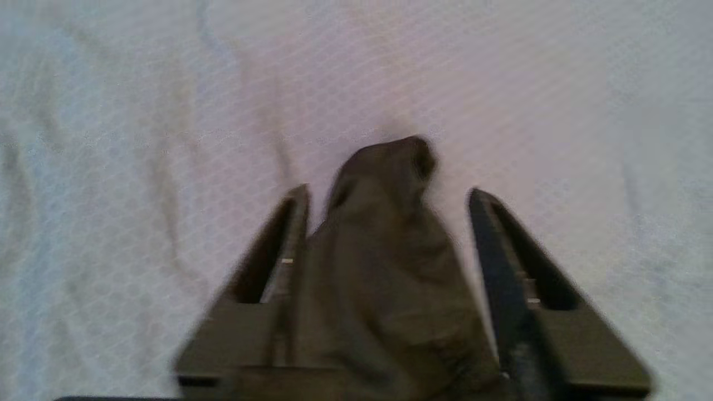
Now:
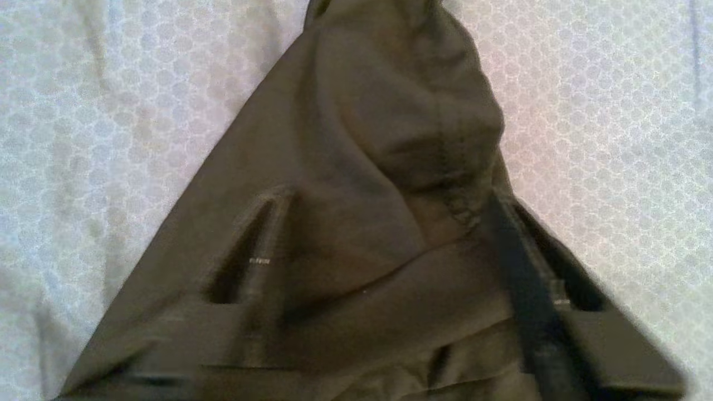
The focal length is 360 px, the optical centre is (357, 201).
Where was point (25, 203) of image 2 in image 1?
[117, 362]
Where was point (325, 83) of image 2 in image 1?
[342, 271]
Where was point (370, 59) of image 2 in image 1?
[375, 253]
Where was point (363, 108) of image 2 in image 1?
[370, 289]
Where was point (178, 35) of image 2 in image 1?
[233, 224]
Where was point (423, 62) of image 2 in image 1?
[414, 252]
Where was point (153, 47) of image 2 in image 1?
[215, 235]
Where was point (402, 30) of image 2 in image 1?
[398, 228]
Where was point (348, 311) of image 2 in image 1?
out of view
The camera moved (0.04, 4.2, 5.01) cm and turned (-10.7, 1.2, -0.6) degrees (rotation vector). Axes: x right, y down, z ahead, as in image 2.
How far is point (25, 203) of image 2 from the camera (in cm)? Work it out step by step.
In image 1: (117, 362)
Lens distortion: small
Without the rotation = (117, 362) rotated by (10.7, -1.2, 0.6) degrees = (120, 286)
Parallax in x = 120 - 25 = 95 px
Pixels from centre = 120 - 357 = -237 px
Depth = (focal length × move right - pixels from centre × move ahead) / parallax = (360 × 0.04 - (-237) × 5.01) / 95 = (14.4 - (-1187.37)) / 95 = 1201.77 / 95 = 12.7 cm
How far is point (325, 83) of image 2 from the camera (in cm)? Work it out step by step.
In image 1: (342, 271)
Lens distortion: small
Without the rotation = (342, 271) rotated by (10.7, -1.2, 0.6) degrees = (334, 203)
Parallax in y = 203 - 83 = 120 px
Pixels from centre = 203 - 201 = 2 px
Depth = (focal length × move down - pixels from centre × move ahead) / parallax = (360 × 4.2 - 2 × 5.01) / 120 = (1512 - 10.02) / 120 = 1501.98 / 120 = 12.5 cm
